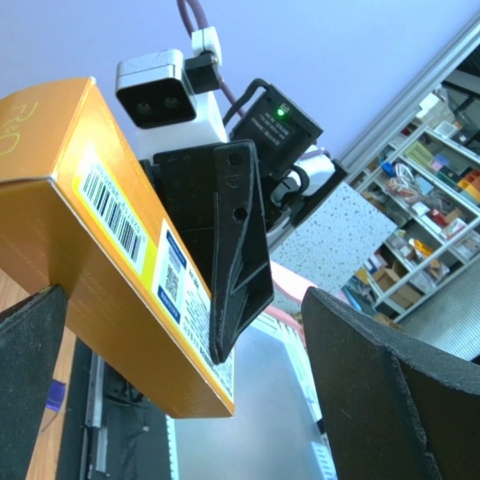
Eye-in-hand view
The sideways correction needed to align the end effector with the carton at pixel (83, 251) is 2.9 centimeters left.
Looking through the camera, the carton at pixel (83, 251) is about 12.9 centimeters away.
